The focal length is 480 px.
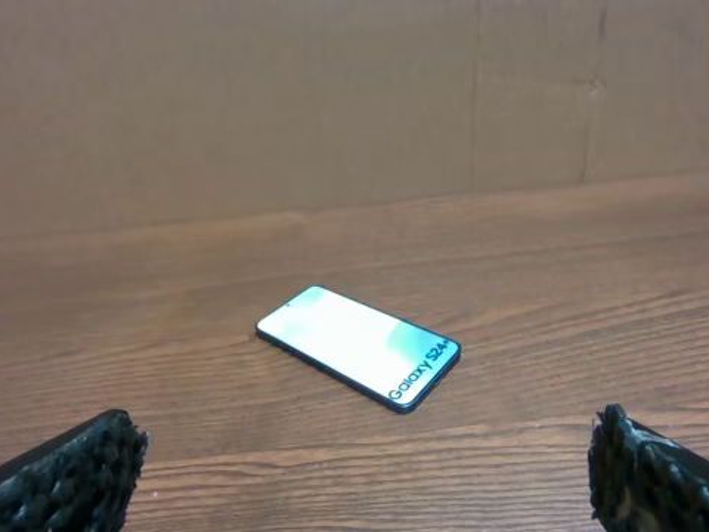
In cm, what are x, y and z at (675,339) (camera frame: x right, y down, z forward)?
(23.8, 5.4, 34.4)

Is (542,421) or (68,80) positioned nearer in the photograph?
(542,421)

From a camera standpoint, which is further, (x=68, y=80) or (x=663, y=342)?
(x=68, y=80)

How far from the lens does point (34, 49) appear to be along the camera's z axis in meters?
0.528

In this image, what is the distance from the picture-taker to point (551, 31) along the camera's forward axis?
0.531 metres

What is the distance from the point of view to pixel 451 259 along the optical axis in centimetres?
47.7

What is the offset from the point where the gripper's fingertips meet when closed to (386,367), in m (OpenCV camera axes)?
(0.020, 0.037, 0.242)

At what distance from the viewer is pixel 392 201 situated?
0.619 meters

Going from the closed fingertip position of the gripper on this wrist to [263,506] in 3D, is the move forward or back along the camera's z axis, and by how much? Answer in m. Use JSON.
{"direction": "forward", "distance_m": 0.172}

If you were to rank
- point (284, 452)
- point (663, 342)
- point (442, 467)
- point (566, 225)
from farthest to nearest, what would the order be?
point (566, 225) → point (663, 342) → point (284, 452) → point (442, 467)

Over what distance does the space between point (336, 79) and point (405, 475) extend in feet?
1.434

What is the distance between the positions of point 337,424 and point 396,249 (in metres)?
0.236

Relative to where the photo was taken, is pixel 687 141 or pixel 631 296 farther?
pixel 687 141

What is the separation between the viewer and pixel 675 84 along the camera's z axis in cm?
56.1

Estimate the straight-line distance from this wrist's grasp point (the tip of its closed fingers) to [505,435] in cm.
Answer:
22.5

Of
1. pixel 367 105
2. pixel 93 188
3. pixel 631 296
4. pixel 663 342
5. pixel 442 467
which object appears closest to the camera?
pixel 442 467

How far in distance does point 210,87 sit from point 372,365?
0.388 metres

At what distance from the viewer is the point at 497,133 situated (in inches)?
23.02

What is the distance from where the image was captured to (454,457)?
0.280 metres

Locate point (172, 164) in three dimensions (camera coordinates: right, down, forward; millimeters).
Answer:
(-222, -123, 593)

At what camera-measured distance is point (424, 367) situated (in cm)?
33.4

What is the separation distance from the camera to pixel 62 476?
7.6 cm

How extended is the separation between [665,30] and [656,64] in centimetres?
3.6

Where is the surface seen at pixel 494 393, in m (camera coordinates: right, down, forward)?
(0.094, 0.086, 0.319)

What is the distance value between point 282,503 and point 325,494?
2.4cm

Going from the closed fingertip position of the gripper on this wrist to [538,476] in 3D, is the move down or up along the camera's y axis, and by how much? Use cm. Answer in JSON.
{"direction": "down", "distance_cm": 8.4}

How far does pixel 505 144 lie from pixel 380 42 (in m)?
0.196
